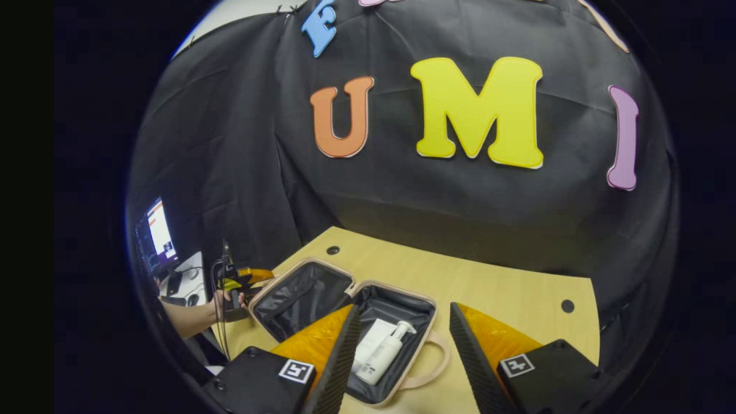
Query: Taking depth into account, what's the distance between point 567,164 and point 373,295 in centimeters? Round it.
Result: 67
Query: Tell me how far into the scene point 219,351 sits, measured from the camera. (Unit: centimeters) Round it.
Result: 47
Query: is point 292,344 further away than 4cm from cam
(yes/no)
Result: Yes.
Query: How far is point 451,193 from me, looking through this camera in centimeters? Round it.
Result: 68
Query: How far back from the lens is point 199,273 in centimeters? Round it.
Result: 83
